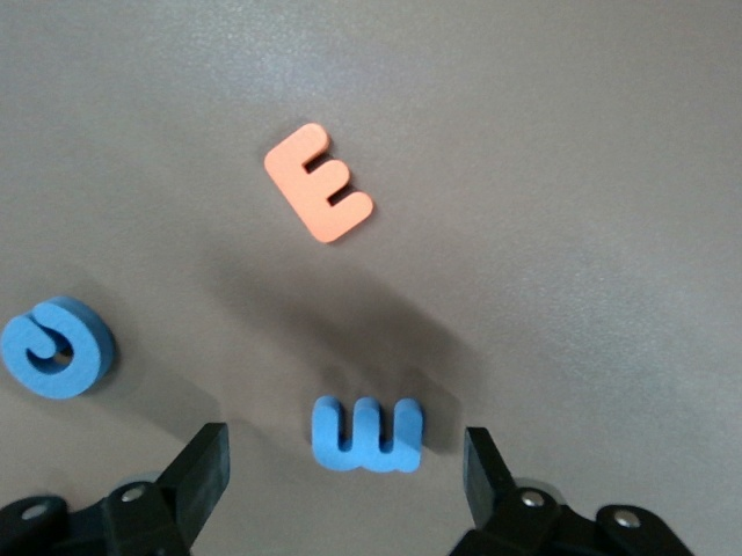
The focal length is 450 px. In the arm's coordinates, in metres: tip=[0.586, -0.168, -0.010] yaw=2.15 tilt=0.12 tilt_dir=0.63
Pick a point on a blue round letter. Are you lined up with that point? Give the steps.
Blue round letter: pixel (57, 349)
Spot straight below the gripper: (346, 452)
Offset right in the picture ~ -0.092 m
Offset up in the picture ~ 0.046 m
Picture right, in the arm's axes = (cos(yaw), sin(yaw)) = (cos(2.15), sin(2.15)) = (-0.547, 0.837)
Picture up, in the arm's axes = (-sin(yaw), cos(yaw)) = (-0.837, -0.547)
Move = offset right * picture right + offset up * picture up = -0.092 * (-0.547, 0.837) + 0.046 * (-0.837, -0.547) = (0.012, -0.102) m
New position = tip + move = (0.586, -0.168) + (0.012, -0.102) = (0.598, -0.270) m
Distance to move = sqrt(0.012**2 + (-0.102)**2) = 0.103 m
Lined up (within 0.02 m)? 0.103 >= 0.02, so no
